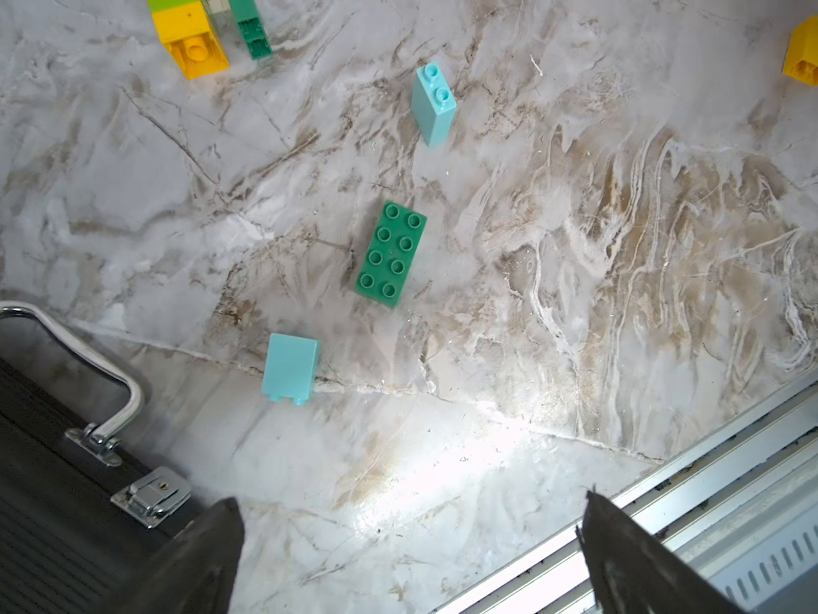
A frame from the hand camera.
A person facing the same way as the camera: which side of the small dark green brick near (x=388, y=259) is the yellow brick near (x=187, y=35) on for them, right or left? left
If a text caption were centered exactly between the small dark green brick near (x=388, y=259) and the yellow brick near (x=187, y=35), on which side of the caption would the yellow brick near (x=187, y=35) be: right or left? left
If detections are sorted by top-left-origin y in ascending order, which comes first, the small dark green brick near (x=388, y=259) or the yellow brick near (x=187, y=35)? the yellow brick
